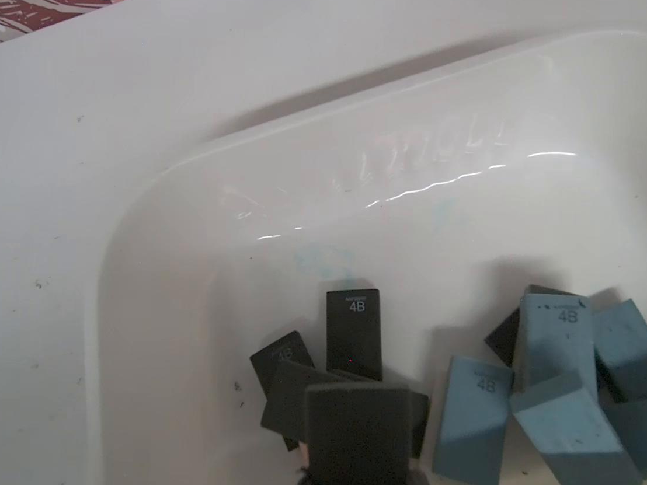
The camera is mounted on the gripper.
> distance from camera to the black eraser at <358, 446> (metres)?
around 0.086 metres
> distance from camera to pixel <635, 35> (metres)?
around 0.142 metres
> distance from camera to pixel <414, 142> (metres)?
around 0.175 metres
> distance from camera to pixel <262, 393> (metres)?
around 0.187 metres
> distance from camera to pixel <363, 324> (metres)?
around 0.179 metres
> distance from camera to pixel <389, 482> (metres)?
around 0.084 metres
